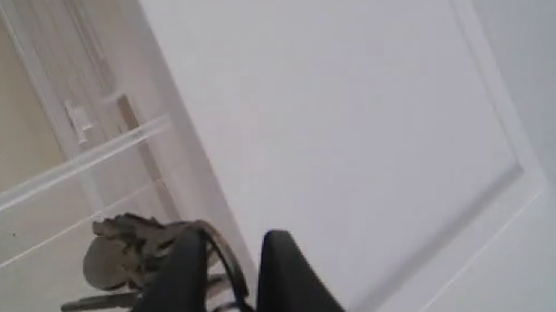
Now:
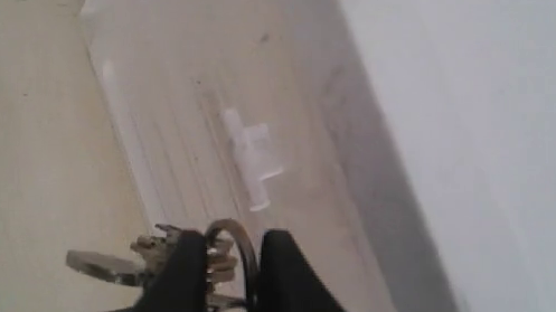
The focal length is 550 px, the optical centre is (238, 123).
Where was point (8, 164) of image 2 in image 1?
out of view
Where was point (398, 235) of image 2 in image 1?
out of view
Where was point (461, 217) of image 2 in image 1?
out of view
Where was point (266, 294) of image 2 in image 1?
on the gripper
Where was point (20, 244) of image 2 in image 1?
out of view
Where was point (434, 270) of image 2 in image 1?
out of view
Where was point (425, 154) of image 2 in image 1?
out of view
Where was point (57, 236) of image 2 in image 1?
out of view
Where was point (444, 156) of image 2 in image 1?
out of view
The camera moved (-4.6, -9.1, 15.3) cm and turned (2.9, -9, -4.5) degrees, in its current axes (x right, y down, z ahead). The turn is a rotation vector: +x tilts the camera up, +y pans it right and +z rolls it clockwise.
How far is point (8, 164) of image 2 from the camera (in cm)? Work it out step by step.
Match in image 1: out of view, so can't triangulate
Depth by eye ~ 29.2 cm
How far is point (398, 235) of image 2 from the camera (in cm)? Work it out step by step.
Match in image 1: out of view, so can't triangulate
Depth by eye ~ 10.4 cm
